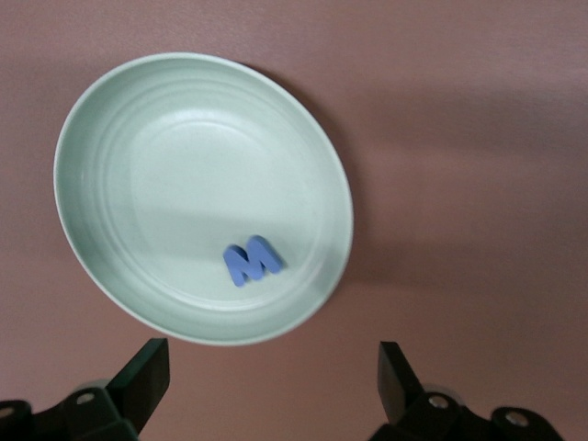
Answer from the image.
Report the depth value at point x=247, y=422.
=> Approx. 33.4 cm
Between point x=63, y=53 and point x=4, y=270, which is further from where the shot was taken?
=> Point x=4, y=270
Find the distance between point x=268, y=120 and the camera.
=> Approx. 21.9 cm
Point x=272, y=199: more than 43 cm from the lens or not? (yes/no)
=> No
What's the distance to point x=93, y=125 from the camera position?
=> Approx. 22.8 cm
